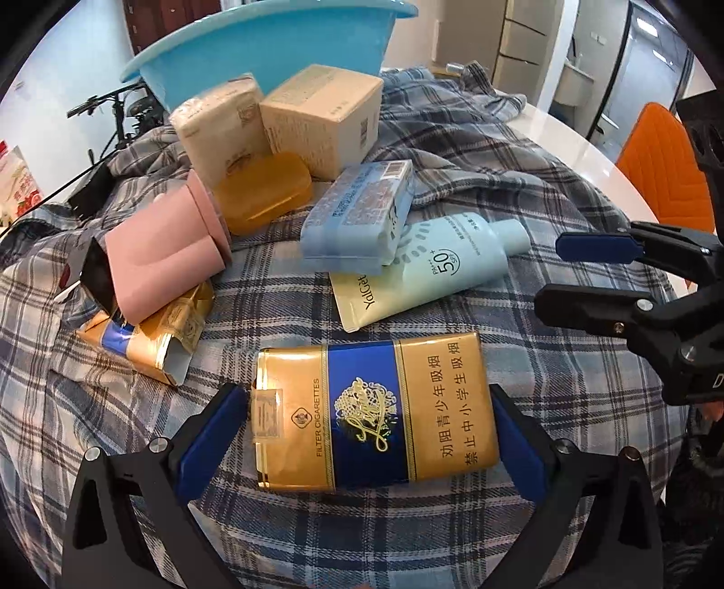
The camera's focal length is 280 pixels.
What is the Euclidean distance between the surface at [398, 165] and the surface at [345, 282]? Answer in m. Number only.
0.075

What is the Euclidean distance between the surface at [470, 427] and the surface at [530, 401]? Answer in m. Number only.
0.047

What is the Euclidean distance between the surface at [322, 503] and the surface at [440, 377]? Answer in m. Number only.
0.068

The surface at [440, 377] is how far from the camera? Answer in m. Number only.
0.093

Hey, which is nearer the camera, the surface at [470, 427] or the surface at [345, 282]?
surface at [470, 427]

depth from camera for the surface at [530, 401]
Answer in m. Number only.
0.107

is the surface at [332, 139] closer than 0.09 meters to the camera
No.

Give the depth of the surface at [322, 503] relative to the camera. Answer in m. Number only.
0.089

